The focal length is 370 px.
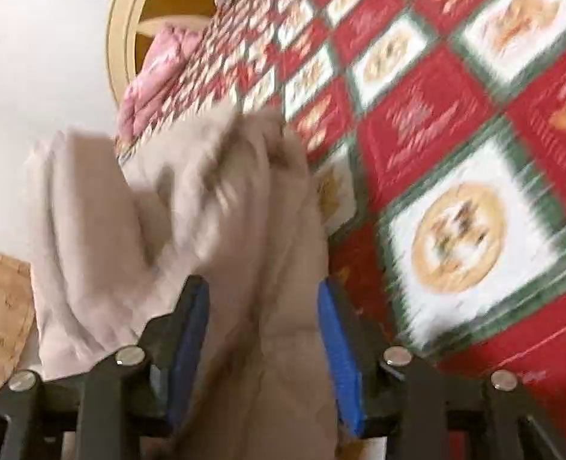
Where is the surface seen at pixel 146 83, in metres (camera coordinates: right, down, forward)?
(-0.594, -0.637, 1.448)

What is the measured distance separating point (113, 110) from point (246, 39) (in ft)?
5.679

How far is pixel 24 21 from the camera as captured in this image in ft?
5.009

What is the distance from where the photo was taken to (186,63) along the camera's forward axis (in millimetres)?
1403

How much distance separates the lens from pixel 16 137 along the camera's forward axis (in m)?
1.908

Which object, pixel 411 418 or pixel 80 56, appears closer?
pixel 411 418

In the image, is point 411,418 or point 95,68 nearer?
point 411,418

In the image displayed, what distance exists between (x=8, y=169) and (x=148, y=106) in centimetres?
115.1

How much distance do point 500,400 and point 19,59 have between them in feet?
8.491

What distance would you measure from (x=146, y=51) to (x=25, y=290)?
1456mm

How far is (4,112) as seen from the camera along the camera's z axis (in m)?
1.896

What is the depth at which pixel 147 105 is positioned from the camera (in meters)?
1.499

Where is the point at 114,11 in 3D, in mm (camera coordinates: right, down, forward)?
(-880, -1146, 1554)

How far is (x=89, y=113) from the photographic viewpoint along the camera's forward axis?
2031 millimetres

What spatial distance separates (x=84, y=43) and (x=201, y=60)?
1210 millimetres

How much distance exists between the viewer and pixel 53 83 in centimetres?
185.5

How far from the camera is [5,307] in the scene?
57.41 inches

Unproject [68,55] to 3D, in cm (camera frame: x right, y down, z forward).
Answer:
(-125.8, -101.0, 173.2)

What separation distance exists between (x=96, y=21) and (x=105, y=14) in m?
0.078

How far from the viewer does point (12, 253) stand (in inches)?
64.54
